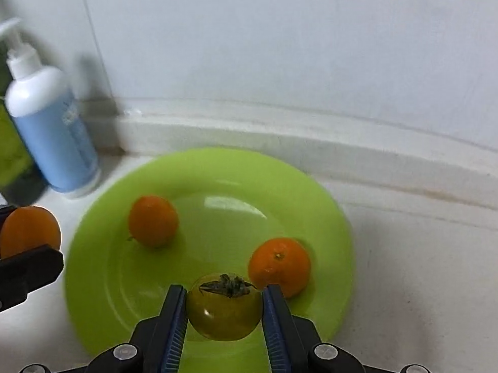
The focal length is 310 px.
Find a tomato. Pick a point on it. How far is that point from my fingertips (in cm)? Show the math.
Where the fingertips would meet: pixel (226, 294), depth ≈ 12.9 cm
Tomato: pixel (224, 308), depth ≈ 10.8 cm
Forward = object depth - fingertip depth = 10.8 - 12.9 = -2.1 cm
Right of the fingertips ≈ -0.1 cm
Down from the fingertips ≈ -0.1 cm
Distance = √(forward² + right² + down²) = √((-2.1)² + (-0.1)² + (-0.1)²) = 2.1 cm
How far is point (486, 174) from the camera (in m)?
0.225
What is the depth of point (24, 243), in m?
0.120
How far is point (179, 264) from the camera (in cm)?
23.8
